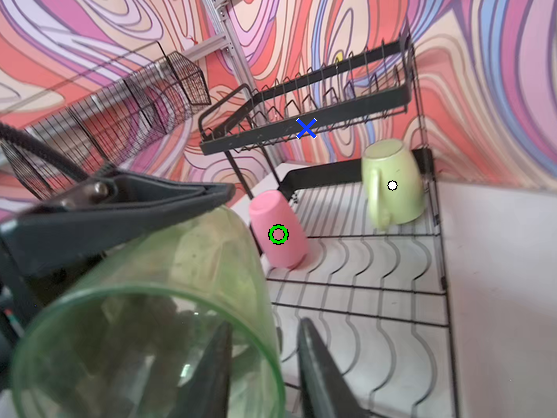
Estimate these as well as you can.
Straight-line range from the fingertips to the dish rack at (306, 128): 22.0 centimetres.
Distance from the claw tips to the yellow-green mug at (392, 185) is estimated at 34.3 centimetres.
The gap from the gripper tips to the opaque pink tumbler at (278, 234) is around 31.5 centimetres.
